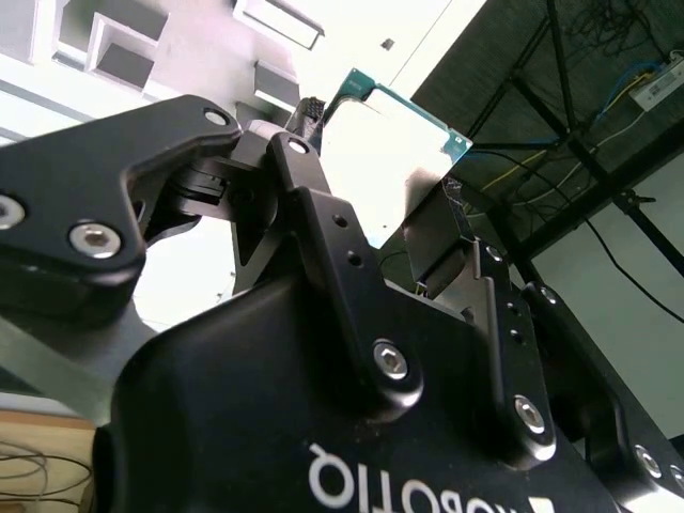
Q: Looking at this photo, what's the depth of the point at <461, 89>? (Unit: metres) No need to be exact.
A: 1.3
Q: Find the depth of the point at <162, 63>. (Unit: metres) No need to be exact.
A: 0.3
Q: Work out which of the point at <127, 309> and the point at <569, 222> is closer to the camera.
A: point at <127, 309>
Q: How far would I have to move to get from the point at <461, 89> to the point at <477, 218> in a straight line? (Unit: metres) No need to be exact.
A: 0.5
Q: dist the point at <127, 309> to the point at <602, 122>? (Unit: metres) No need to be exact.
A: 1.7
